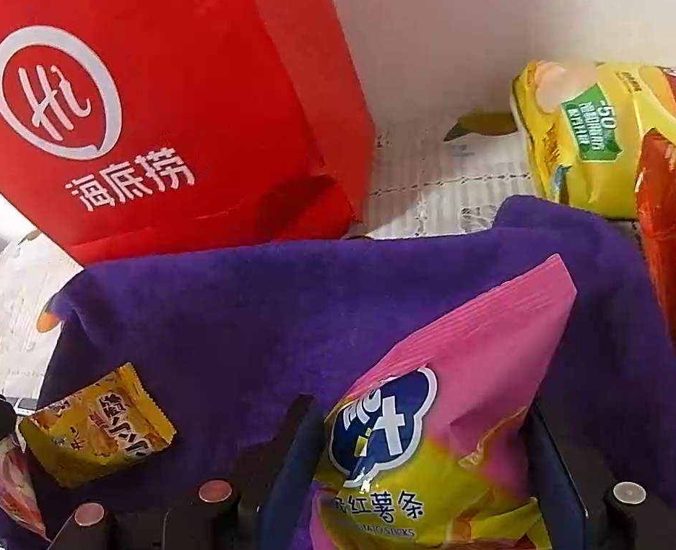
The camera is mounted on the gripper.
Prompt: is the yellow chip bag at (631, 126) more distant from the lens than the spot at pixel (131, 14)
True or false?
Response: True.

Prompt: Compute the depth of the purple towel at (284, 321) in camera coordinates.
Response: Approx. 0.234 m.

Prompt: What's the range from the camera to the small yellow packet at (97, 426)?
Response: Approx. 0.206 m.

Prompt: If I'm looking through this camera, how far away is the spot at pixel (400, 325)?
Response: Approx. 0.210 m.

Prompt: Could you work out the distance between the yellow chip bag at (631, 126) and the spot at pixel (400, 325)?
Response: Approx. 0.156 m.

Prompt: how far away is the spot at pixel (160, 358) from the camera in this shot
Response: Approx. 0.257 m.

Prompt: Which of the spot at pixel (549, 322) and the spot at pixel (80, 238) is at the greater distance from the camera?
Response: The spot at pixel (80, 238).

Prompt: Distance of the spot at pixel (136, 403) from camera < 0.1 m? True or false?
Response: False.

